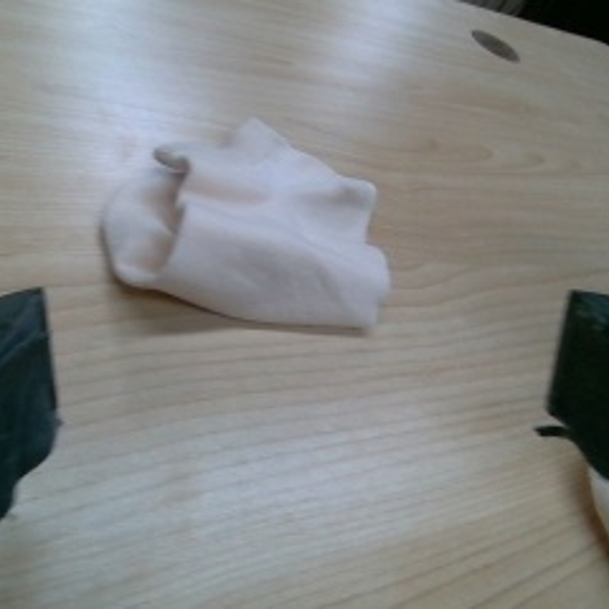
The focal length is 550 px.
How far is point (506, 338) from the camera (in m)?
0.225
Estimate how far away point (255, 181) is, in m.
0.208
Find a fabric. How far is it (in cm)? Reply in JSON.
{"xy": [237, 227], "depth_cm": 16.8}
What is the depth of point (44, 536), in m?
0.123
